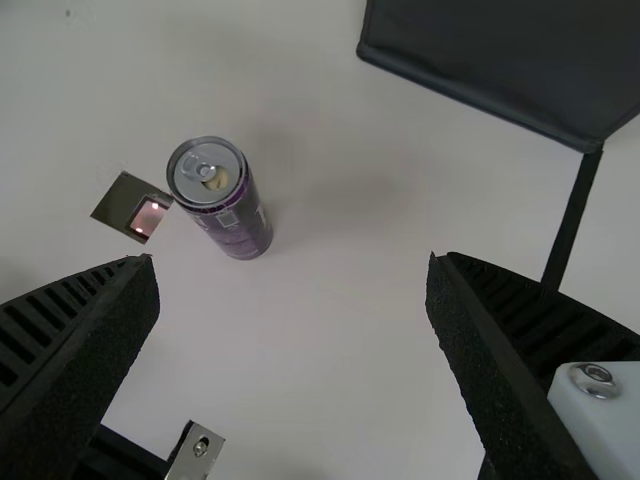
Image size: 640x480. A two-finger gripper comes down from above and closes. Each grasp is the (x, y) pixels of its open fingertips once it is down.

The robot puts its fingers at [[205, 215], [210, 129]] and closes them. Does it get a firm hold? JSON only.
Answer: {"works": false, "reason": "finger_hits_object"}

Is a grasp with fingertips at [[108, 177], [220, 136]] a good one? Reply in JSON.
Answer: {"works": false, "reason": "slips"}

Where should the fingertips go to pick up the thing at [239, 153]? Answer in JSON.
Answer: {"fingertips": [[171, 216], [262, 164]]}

